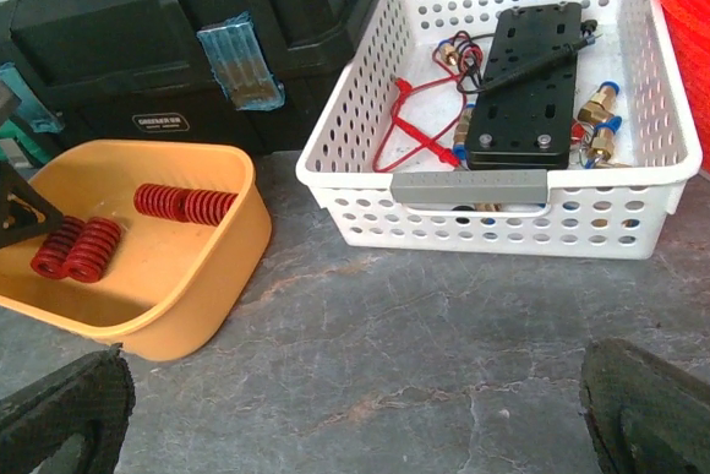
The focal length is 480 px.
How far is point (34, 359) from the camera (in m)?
0.364
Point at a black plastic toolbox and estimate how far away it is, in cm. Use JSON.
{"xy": [100, 33], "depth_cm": 37.2}
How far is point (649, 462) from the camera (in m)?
0.078
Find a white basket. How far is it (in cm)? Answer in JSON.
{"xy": [601, 213], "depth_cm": 24.5}
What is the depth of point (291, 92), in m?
0.367
